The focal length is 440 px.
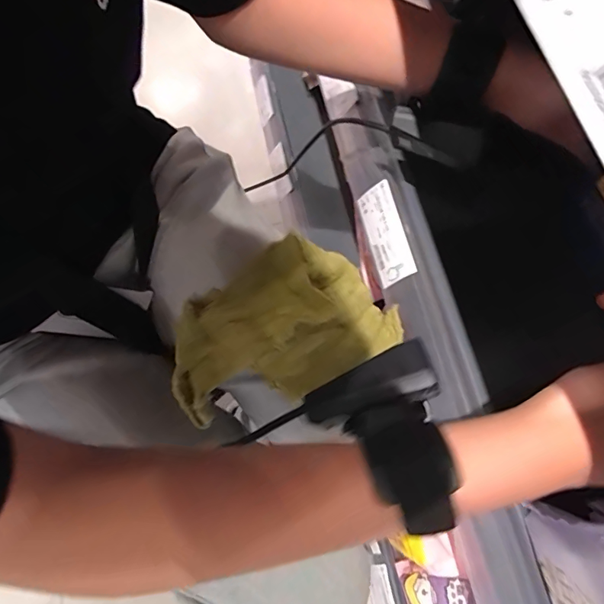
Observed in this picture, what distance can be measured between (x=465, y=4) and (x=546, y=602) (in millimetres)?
420

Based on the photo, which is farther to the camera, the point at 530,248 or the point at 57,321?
the point at 530,248

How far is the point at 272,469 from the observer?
188mm

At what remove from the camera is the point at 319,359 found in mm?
320

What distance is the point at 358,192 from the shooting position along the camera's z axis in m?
0.430

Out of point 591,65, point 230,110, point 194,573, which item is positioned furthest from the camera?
point 230,110

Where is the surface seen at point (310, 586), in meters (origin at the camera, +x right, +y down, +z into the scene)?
(0.006, 0.204, 0.316)

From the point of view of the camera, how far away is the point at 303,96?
756 mm

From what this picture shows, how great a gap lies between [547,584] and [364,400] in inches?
7.46

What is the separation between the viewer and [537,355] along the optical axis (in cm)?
41.8

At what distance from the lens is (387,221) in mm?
399

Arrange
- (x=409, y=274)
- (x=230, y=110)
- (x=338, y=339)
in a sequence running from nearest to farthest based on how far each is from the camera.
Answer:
(x=338, y=339) < (x=409, y=274) < (x=230, y=110)

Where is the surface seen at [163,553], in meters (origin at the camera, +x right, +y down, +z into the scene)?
(-0.055, 0.100, 0.175)

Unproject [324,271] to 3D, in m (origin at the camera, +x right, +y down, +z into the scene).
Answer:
(0.019, -0.025, 0.370)

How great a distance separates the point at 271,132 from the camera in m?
0.766

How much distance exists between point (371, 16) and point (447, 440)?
0.274 m

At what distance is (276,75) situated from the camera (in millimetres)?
755

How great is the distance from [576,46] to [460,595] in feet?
1.582

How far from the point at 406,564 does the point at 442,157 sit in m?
0.451

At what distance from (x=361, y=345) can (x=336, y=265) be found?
0.076 meters

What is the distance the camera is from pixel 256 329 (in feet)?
1.018

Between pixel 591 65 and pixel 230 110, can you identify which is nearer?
pixel 591 65

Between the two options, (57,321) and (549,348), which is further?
(549,348)
